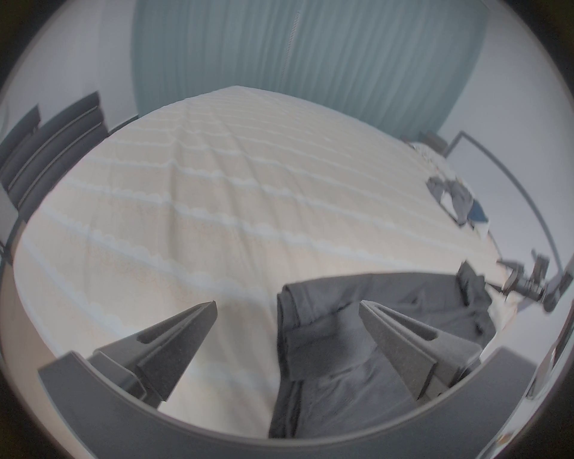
The distance between the lens and the spot at 326,175 is 30cm.
The range from the camera to the spot at 356,221 is 24cm.
The spot at 382,111 has a depth from the camera of 110cm.
From where the picture was taken, the spot at 262,312 is about 13cm away.
The distance between the camera and the spot at 417,187 comes out to 45cm.
From the viewpoint of this photo, the spot at 249,98 is 61cm away.
From where the picture was taken, the spot at 270,241 is about 18cm away.
